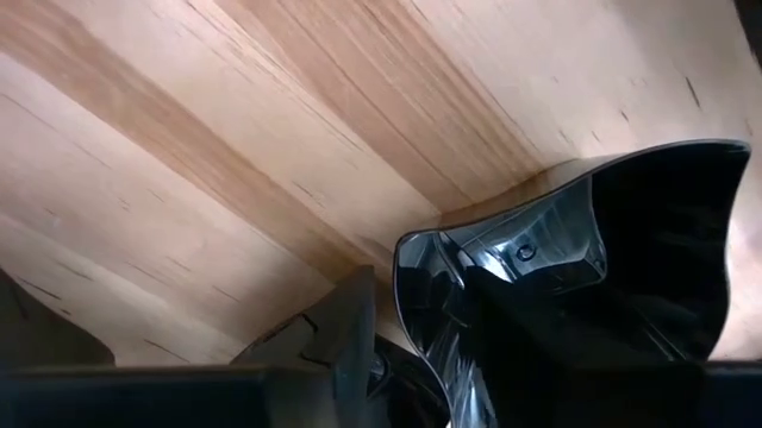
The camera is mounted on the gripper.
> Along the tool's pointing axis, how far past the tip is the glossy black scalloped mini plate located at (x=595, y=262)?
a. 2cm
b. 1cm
b. 1cm
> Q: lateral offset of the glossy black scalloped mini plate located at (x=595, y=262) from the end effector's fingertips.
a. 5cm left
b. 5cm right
b. 5cm right
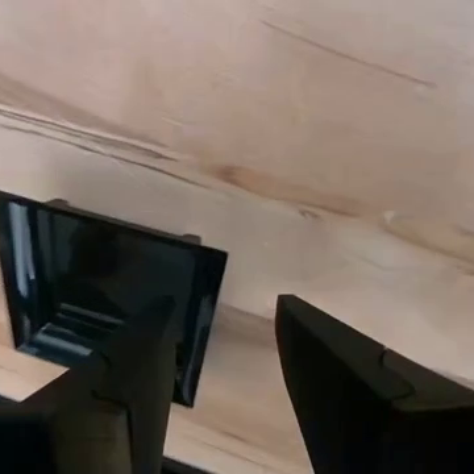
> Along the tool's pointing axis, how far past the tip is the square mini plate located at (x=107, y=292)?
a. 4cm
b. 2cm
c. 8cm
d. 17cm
b. 2cm
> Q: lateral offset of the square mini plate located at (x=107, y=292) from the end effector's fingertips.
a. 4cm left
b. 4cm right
a. 4cm left
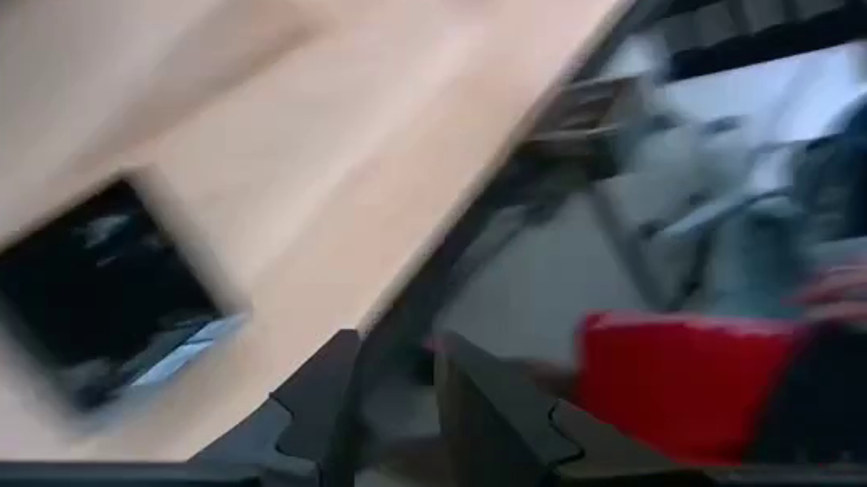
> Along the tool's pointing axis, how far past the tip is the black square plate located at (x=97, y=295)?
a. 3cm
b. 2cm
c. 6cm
c. 6cm
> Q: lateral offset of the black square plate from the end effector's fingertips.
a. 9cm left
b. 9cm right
a. 9cm left
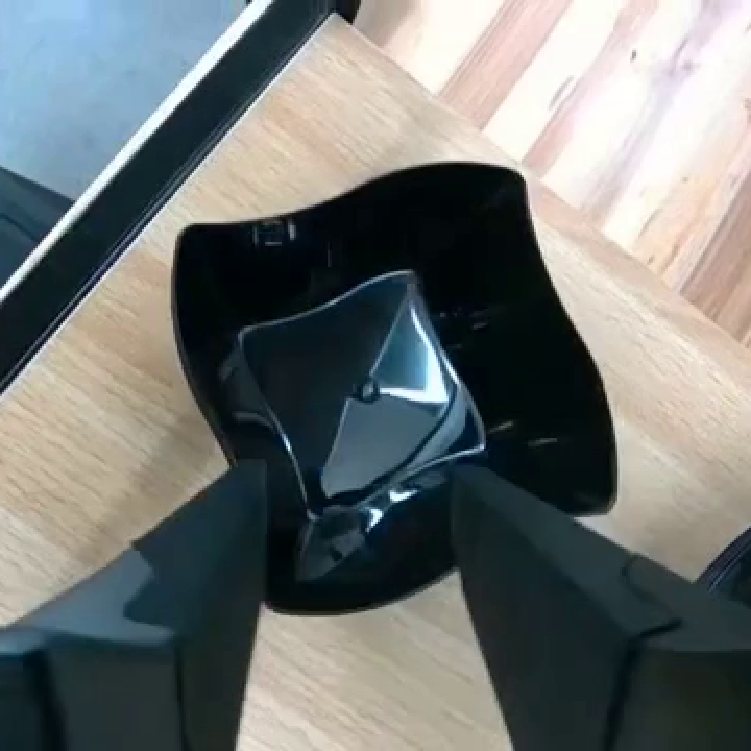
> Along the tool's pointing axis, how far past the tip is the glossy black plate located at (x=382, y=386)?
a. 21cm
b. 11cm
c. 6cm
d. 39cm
c. 6cm
